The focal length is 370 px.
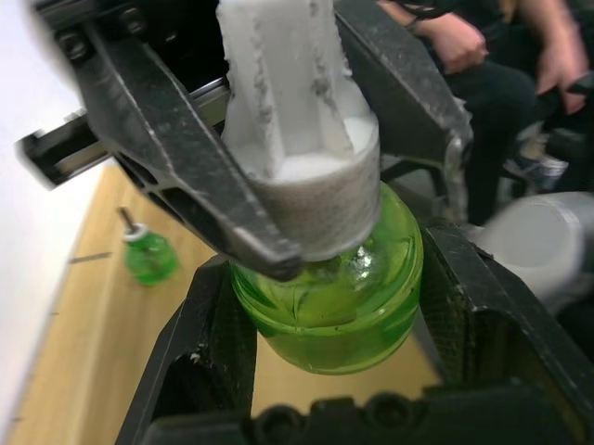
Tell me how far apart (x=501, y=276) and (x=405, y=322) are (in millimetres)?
21

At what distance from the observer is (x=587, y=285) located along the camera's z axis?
0.259m

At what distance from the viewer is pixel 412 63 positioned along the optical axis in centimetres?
6.3

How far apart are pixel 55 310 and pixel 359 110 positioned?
0.400 meters

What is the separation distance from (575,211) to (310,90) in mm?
287

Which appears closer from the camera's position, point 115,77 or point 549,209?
point 115,77

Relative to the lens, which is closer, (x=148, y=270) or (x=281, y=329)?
(x=281, y=329)

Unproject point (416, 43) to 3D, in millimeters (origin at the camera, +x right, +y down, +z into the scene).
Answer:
(22, -33, 66)

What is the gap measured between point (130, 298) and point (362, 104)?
1.165 ft

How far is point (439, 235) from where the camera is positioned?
0.077 metres

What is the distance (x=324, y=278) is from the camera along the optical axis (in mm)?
67

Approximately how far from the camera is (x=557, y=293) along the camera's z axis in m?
0.267

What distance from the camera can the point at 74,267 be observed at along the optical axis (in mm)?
399

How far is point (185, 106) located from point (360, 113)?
1.15 inches

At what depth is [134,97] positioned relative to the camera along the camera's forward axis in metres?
0.061

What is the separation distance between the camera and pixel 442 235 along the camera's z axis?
7.6cm

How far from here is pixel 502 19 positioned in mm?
931

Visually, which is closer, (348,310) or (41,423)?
(348,310)

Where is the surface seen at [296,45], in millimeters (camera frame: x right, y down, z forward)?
(0, -26, 53)

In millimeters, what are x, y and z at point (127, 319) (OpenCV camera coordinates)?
(-156, 90, 333)

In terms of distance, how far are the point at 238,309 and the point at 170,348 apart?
0.018m
